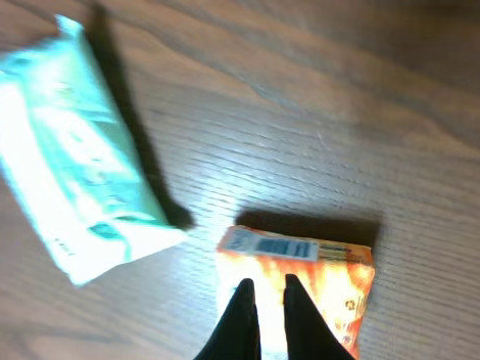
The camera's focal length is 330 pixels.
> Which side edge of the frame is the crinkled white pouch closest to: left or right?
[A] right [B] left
[B] left
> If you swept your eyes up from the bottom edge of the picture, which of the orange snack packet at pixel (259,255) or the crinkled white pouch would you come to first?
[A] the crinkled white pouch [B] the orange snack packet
[B] the orange snack packet
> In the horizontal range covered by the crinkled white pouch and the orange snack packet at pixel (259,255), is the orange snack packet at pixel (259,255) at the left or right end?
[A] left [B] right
[B] right
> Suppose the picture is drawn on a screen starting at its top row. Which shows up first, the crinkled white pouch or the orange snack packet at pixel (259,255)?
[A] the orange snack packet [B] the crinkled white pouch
[B] the crinkled white pouch
